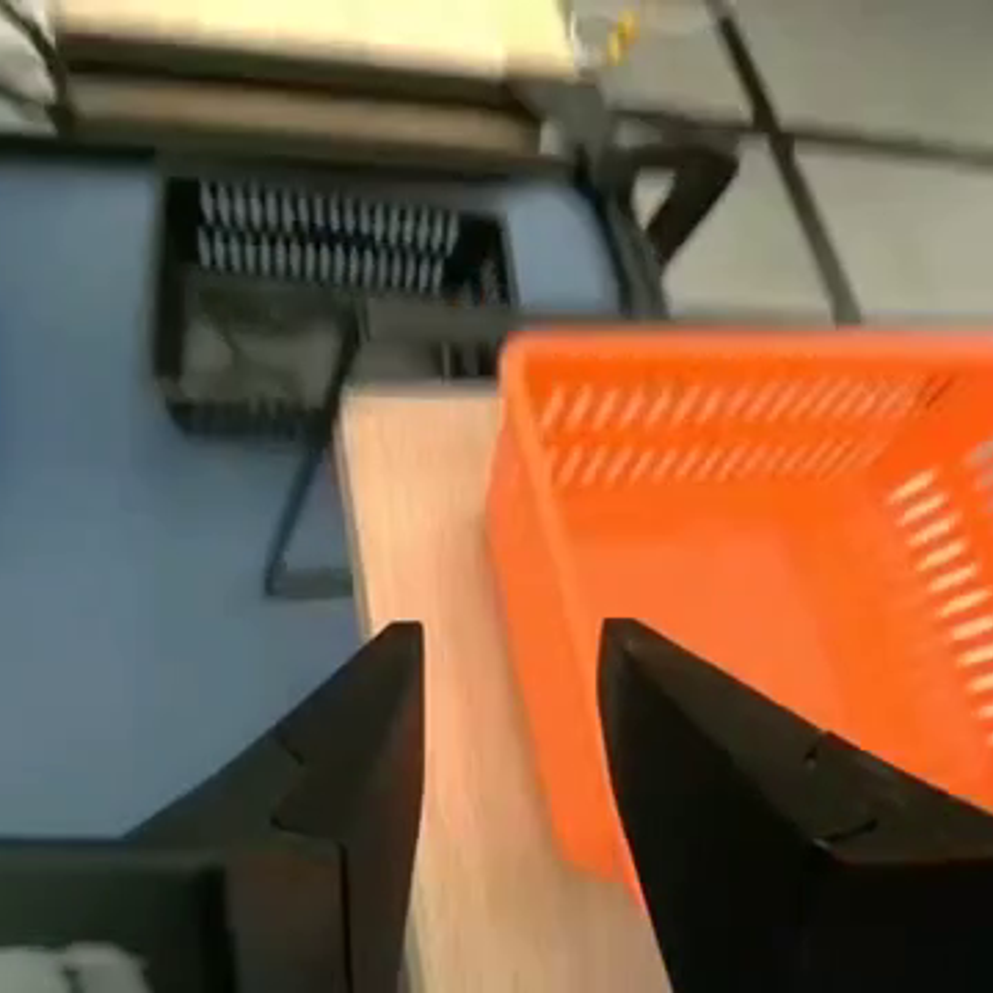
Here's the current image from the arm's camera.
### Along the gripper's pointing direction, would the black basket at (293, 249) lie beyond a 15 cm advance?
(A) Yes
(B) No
A

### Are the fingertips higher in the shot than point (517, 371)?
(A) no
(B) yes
A

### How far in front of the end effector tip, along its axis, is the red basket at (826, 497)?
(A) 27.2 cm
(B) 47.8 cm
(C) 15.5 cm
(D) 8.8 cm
C

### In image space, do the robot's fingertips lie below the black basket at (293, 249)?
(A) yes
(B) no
A

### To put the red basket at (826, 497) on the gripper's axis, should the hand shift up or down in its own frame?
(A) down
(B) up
A

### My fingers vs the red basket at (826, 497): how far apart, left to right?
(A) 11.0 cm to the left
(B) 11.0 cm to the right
B

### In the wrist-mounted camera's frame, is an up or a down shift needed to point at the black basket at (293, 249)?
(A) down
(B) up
B

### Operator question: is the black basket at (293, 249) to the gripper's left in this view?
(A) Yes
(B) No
A

